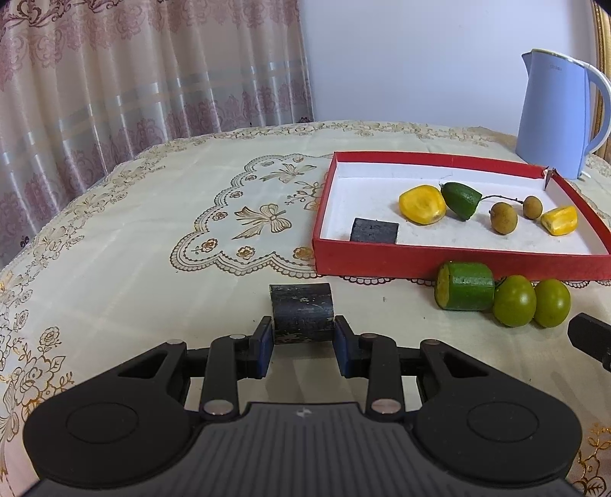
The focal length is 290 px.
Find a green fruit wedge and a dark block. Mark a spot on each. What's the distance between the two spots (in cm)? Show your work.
Green fruit wedge: pixel (461, 199), depth ≈ 23.9 cm
Dark block: pixel (366, 230), depth ≈ 20.3 cm
Offset in the image plane ≈ 11.1 cm
Depth offset = 23.9 − 20.3 = 3.6 cm
Distance = √(offset in the image plane² + depth offset²) = √(11.1² + 3.6²) = 11.7 cm
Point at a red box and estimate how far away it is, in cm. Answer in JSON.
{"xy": [372, 189], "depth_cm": 32.2}
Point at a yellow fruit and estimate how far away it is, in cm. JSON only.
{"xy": [421, 204], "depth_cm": 24.9}
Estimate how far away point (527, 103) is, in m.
0.350
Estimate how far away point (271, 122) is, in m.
1.197
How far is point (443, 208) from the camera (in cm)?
24.6
